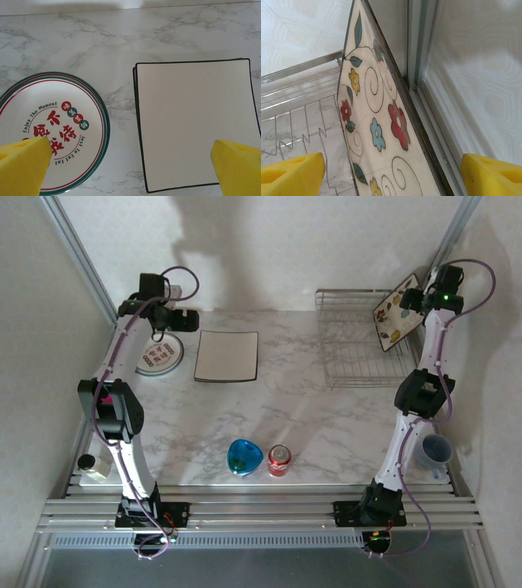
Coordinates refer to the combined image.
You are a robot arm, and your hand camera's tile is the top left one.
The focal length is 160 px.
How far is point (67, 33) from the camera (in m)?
0.324
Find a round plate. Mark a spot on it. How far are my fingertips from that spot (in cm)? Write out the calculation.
Where the fingertips would meet: pixel (131, 147), depth: about 9.5 cm
Round plate: pixel (49, 130), depth: about 26.0 cm
Forward = object depth - fingertip depth = 26.0 - 9.5 = 16.5 cm
Right of the fingertips: about -13.3 cm
Down from the fingertips: about 2.5 cm
Distance = sqrt(forward^2 + right^2 + down^2) = sqrt(16.5^2 + (-13.3)^2 + 2.5^2) = 21.3 cm
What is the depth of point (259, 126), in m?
0.309
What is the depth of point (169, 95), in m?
0.287
